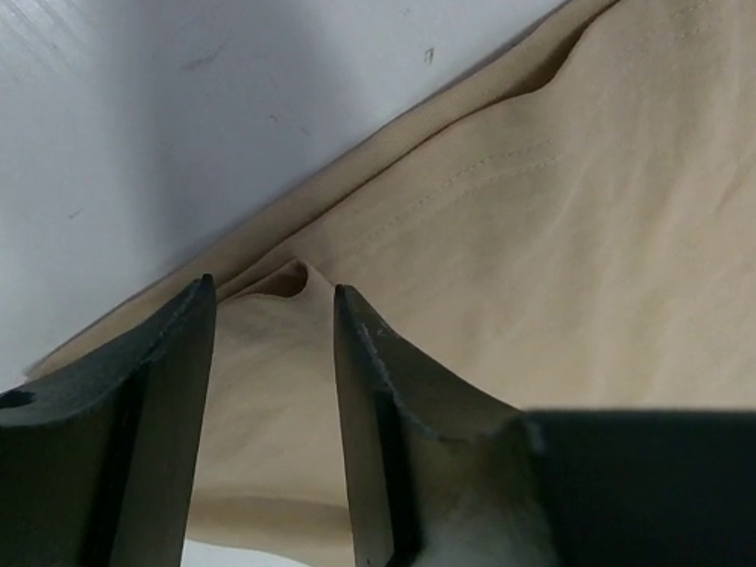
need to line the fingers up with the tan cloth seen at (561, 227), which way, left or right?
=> right
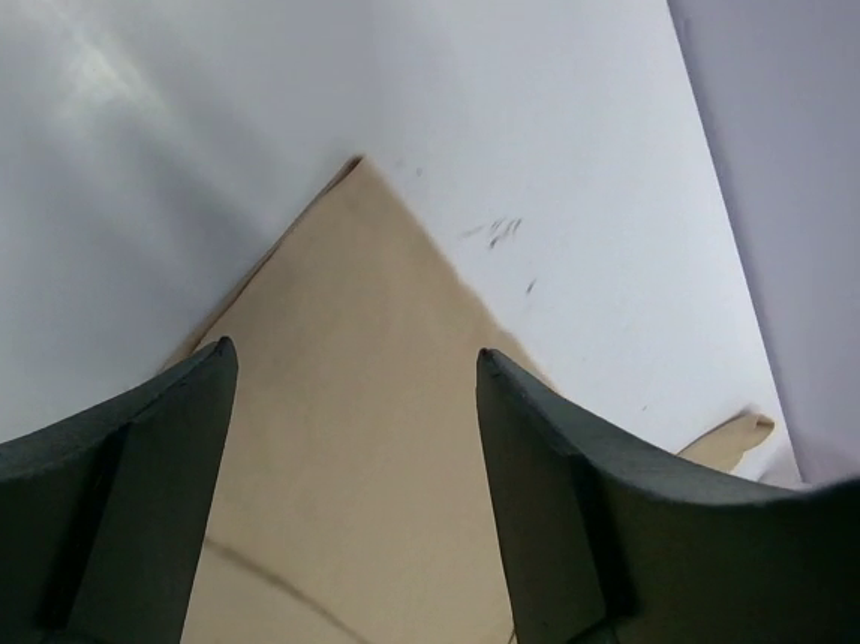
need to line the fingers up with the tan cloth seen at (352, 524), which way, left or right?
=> left
